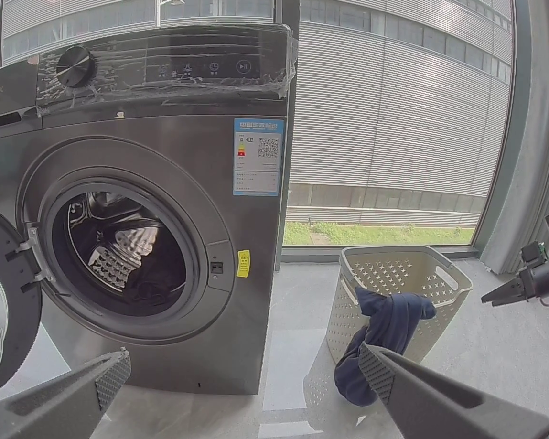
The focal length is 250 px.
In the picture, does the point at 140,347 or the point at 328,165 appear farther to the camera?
the point at 328,165

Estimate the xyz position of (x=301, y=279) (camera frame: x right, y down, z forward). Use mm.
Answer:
(132, 283, 1158)

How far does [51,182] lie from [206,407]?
668mm

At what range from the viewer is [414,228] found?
4.636ft

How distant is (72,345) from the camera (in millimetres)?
475

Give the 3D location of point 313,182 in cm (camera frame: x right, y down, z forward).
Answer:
(18.8, -18.0, 119.8)

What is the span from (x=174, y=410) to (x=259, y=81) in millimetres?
783

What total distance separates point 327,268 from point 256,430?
0.86 meters

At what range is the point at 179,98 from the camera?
287 mm

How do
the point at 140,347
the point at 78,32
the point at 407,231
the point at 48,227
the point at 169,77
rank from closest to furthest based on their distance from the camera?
the point at 169,77, the point at 48,227, the point at 140,347, the point at 78,32, the point at 407,231

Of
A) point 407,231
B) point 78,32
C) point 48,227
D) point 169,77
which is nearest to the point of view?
point 169,77

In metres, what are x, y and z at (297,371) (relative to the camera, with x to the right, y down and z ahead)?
(0.085, 0.479, 0.706)

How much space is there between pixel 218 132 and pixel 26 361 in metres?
0.99

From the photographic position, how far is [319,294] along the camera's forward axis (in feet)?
3.52

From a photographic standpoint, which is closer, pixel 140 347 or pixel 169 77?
pixel 169 77

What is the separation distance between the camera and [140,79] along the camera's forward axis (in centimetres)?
26.8

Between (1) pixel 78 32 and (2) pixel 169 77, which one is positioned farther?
(1) pixel 78 32

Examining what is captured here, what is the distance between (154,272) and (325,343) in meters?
0.63

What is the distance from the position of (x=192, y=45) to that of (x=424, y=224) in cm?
154.5

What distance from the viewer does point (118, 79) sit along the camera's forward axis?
263 mm

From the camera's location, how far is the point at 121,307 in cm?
47.0

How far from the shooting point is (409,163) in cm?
121.9

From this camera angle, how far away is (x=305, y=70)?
3.187 feet
